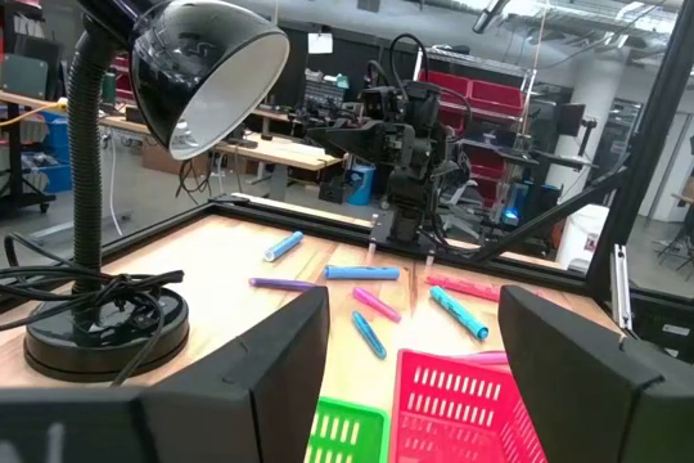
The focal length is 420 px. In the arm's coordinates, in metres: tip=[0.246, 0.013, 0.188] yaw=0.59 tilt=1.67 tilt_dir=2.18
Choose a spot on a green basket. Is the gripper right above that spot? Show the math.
Green basket: at (348, 428)
Where the gripper would land: below the image
Gap right in the image ≈ 0.002 m
Gap up in the image ≈ 0.138 m
Image right, in the arm's axes = (cos(yaw), sin(yaw)) = (cos(0.59), sin(0.59)) = (0.831, 0.556)
Image up, in the arm's axes = (-sin(yaw), cos(yaw)) = (-0.556, 0.831)
Move = gap right × image right + gap up × image up = 0.002 × (0.831, 0.556) + 0.138 × (-0.556, 0.831) = (-0.075, 0.116) m
Goal = tip + move = (0.246, 0.013) + (-0.075, 0.116) = (0.171, 0.129) m
Distance to move = √((-0.075)² + 0.116²) = 0.138 m
Lined up (within 0.02 m)? 0.138 ≥ 0.02, so no
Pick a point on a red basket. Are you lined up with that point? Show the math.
Red basket: at (460, 422)
Where the gripper would land: below the image
Gap right in the image ≈ 0.103 m
Gap up in the image ≈ 0.210 m
Image right, in the arm's axes = (cos(yaw), sin(yaw)) = (cos(0.59), sin(0.59)) = (0.831, 0.556)
Image up, in the arm's axes = (-sin(yaw), cos(yaw)) = (-0.556, 0.831)
Move = gap right × image right + gap up × image up = 0.103 × (0.831, 0.556) + 0.210 × (-0.556, 0.831) = (-0.031, 0.232) m
Goal = tip + move = (0.246, 0.013) + (-0.031, 0.232) = (0.215, 0.245) m
Distance to move = √((-0.031)² + 0.232²) = 0.234 m
Lined up (within 0.02 m)? 0.234 ≥ 0.02, so no
